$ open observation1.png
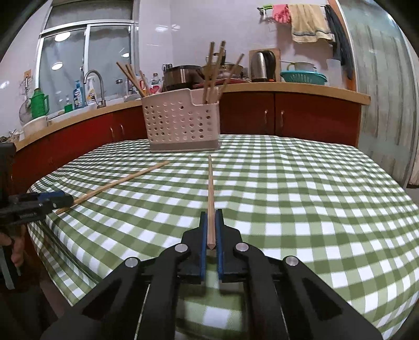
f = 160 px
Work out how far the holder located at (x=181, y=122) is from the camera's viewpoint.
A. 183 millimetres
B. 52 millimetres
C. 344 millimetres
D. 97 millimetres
C
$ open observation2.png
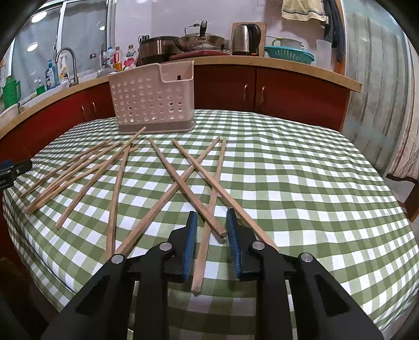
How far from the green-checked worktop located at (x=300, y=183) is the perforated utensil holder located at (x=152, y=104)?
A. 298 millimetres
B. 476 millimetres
A
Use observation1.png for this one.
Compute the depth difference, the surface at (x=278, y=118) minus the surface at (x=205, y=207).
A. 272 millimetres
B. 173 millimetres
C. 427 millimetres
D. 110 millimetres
C
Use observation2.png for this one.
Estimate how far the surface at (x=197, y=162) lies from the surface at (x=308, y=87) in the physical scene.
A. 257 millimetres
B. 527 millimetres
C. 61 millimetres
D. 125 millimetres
B
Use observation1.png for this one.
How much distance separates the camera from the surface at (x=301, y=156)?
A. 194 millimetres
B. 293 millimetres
B
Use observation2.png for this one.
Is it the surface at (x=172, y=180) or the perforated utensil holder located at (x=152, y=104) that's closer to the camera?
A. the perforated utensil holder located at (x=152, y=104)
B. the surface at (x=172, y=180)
B
